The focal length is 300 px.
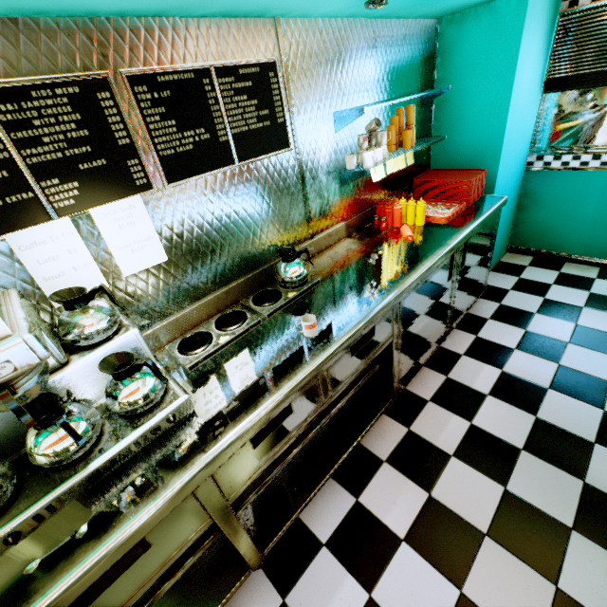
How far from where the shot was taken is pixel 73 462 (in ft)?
3.67

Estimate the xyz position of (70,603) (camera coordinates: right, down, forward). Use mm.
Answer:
(-728, 939, 949)

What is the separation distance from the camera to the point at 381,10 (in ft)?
6.80

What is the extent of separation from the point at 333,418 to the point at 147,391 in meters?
1.56

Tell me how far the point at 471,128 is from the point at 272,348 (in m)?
3.04

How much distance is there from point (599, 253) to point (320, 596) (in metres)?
4.51

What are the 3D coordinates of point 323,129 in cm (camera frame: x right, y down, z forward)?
(15, -128, 224)

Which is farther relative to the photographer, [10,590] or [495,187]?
[495,187]

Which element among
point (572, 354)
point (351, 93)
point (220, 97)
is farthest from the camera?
point (572, 354)

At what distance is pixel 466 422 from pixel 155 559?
217 centimetres

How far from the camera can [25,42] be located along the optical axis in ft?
3.67

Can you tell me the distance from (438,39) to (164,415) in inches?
151

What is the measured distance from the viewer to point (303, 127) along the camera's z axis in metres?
2.11

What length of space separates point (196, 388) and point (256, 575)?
1.23 metres

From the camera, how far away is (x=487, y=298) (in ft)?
11.6

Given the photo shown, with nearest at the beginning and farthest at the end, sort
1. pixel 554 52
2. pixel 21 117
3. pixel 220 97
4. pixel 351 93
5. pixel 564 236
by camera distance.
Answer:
pixel 21 117
pixel 220 97
pixel 351 93
pixel 554 52
pixel 564 236

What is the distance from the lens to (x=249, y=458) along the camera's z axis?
55.1 inches

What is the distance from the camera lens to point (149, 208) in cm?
158

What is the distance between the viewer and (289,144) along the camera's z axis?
81.0 inches

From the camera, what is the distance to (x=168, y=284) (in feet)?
5.80

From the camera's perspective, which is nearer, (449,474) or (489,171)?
(449,474)

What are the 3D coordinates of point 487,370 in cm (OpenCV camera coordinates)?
(164, 60, 271)

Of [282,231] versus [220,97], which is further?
[282,231]
